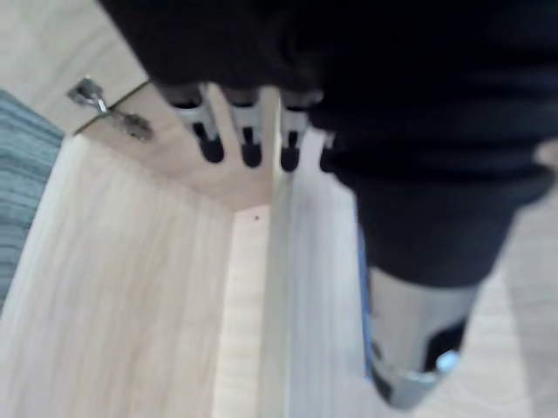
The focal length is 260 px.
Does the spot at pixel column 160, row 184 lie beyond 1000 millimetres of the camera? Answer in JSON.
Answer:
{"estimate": false}
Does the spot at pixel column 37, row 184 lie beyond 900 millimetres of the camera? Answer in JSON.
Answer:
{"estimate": false}
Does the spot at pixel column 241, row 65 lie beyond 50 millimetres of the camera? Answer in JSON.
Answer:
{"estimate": true}
